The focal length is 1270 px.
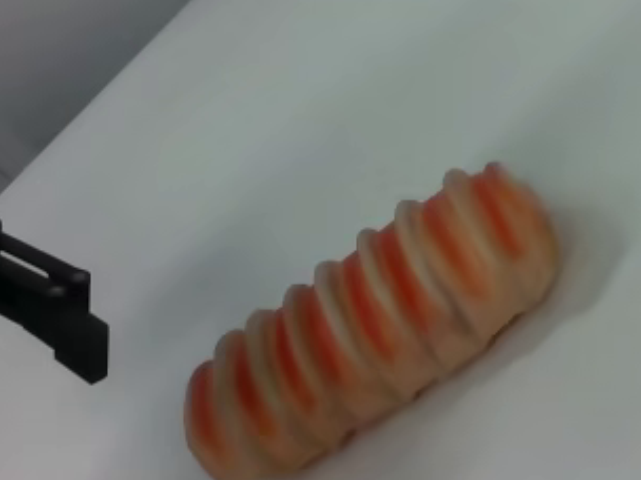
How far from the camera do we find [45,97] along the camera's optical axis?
3.091 feet

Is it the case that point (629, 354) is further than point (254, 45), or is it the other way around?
point (254, 45)

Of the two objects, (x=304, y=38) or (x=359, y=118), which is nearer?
(x=359, y=118)

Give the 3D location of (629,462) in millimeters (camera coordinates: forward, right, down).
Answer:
(350, 85, 61)

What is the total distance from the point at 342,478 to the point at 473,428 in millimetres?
53

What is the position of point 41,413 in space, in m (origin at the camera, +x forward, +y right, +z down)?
(0.615, -0.128, 0.080)

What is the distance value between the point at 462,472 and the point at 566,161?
13.3cm

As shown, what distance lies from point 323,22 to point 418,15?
3.59 inches

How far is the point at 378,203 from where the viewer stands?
0.54 meters

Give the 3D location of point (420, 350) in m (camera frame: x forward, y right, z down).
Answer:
(0.414, 0.032, 0.036)

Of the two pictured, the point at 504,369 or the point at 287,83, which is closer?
the point at 504,369

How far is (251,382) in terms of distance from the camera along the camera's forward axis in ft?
1.44

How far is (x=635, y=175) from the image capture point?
1.421ft

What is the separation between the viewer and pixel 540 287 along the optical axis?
0.41m

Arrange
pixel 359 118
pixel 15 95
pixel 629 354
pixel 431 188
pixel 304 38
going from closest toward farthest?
pixel 629 354 → pixel 431 188 → pixel 359 118 → pixel 304 38 → pixel 15 95

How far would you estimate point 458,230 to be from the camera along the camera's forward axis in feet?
1.36

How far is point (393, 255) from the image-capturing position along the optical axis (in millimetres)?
424

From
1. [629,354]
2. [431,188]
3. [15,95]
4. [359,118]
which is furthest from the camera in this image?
[15,95]

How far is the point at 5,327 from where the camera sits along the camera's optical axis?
715 millimetres

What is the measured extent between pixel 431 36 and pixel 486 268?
234mm

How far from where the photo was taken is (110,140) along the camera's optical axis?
81.4cm

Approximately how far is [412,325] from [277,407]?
55 mm
